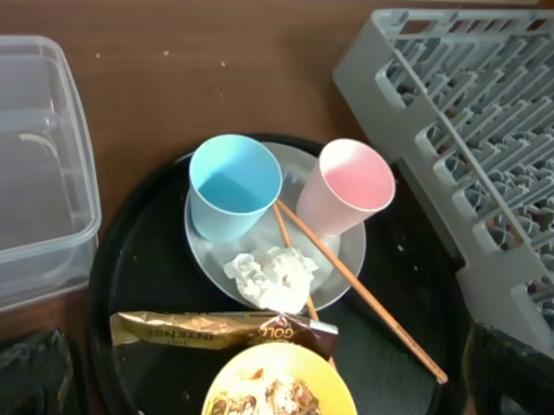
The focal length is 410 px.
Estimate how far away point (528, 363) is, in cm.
7.3
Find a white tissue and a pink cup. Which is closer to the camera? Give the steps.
White tissue: pixel (273, 273), depth: about 34.4 cm
Pink cup: pixel (359, 166), depth: about 39.8 cm
Comparison: 34.4 < 39.8
Closer: white tissue
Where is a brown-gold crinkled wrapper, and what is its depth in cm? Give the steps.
Position in the image: (211, 331)
Opposite edges: (110, 324), (337, 337)
Span in the image = sqrt((337 - 110)^2 + (337 - 324)^2) = 227 px
Real span: about 18.0 cm
Distance = focal length * real span / span in the image = 410 * 18.0 / 227 = 32.5 cm
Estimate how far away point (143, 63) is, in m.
0.485
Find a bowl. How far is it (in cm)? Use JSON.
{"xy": [282, 358], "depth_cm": 32.9}
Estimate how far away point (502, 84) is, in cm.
65.7
